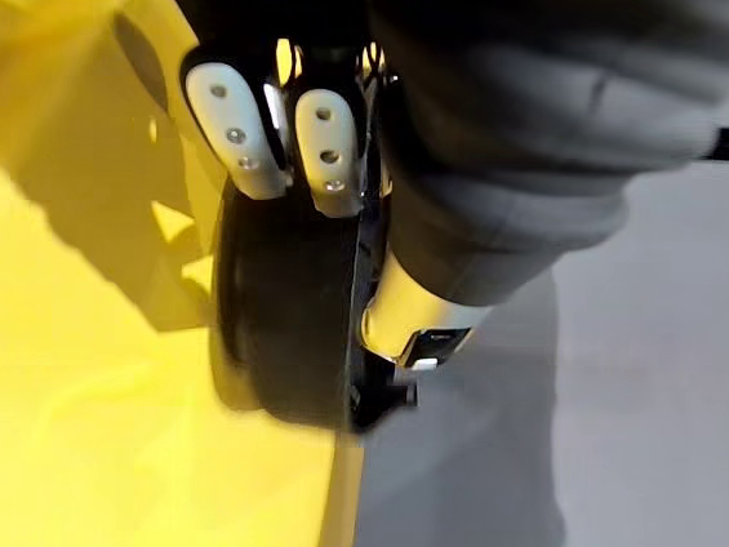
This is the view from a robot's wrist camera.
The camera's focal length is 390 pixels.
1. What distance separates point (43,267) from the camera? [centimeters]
8.8 cm.
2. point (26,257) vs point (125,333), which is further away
Farther: point (125,333)
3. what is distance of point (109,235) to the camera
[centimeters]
It's about 10.0 cm away.
